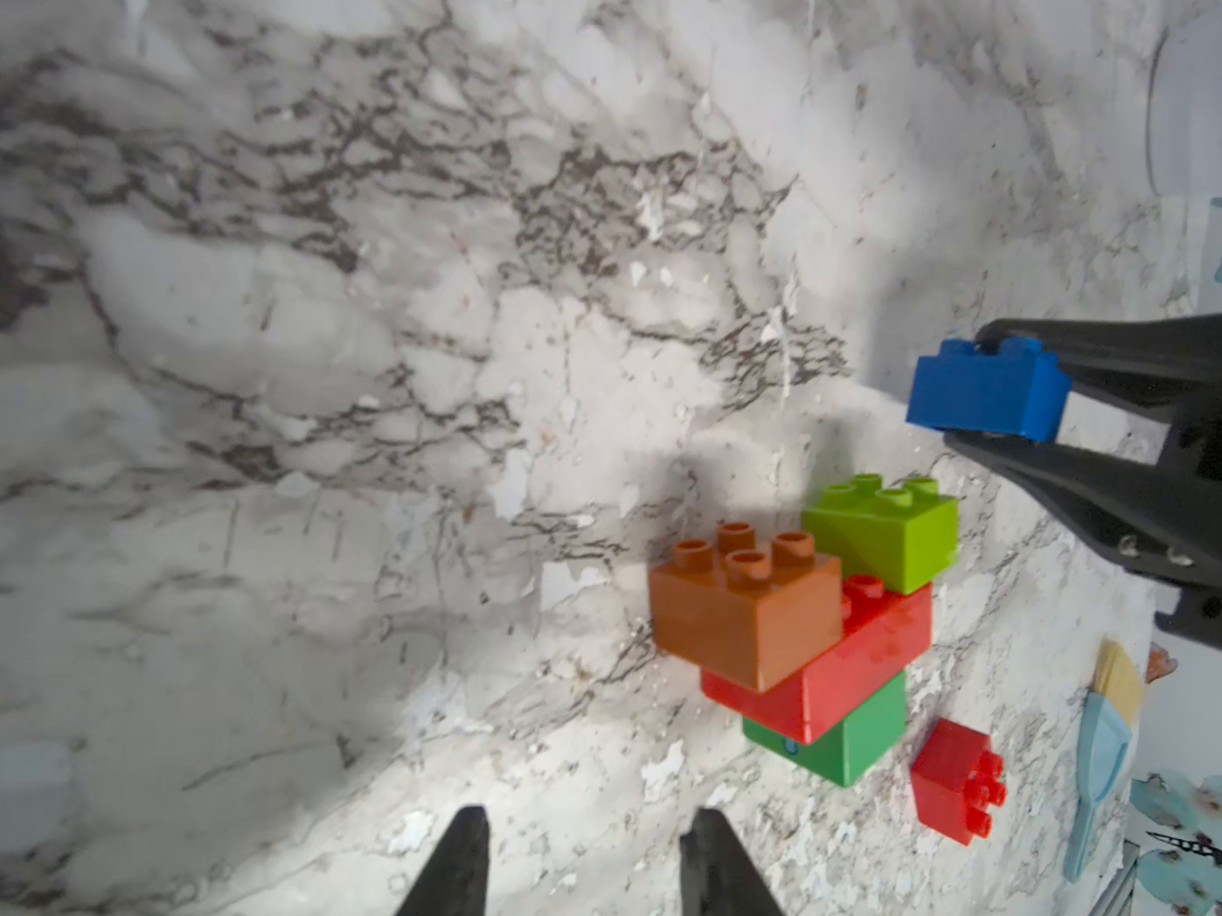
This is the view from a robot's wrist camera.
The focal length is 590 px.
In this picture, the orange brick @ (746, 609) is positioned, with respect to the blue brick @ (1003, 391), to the left.
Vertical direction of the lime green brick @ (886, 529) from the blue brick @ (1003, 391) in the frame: down
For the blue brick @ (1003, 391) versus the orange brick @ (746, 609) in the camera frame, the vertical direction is up.
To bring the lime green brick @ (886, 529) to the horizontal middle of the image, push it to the left.
